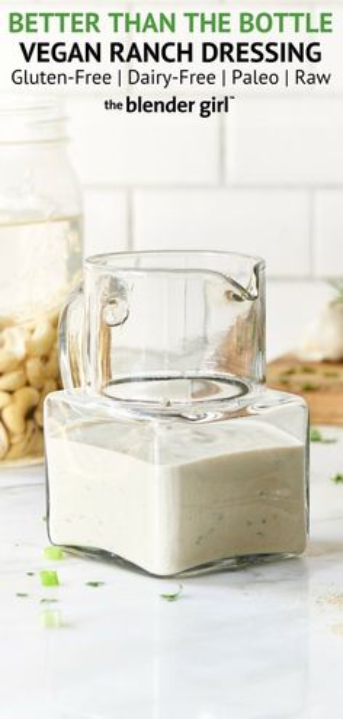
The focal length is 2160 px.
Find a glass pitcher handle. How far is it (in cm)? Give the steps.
Pixel: (73, 342)
Edge pixels: (73, 388), (74, 289)
Span in the image = sqrt((74 - 73)^2 + (388 - 289)^2) = 99 px
Actual span ≈ 3.8 cm
Distance = focal length * actual span / span in the image = 2160 * 3.8 / 99 = 82.9 cm
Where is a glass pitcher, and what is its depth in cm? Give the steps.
Pixel: (173, 420)
Edge pixels: (147, 254), (196, 571)
Span in the image = sqrt((196 - 147)^2 + (571 - 254)^2) = 321 px
Actual span ≈ 11.2 cm
Distance = focal length * actual span / span in the image = 2160 * 11.2 / 321 = 75.4 cm
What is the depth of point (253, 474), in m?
0.74
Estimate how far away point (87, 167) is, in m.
1.24
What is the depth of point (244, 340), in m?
0.76
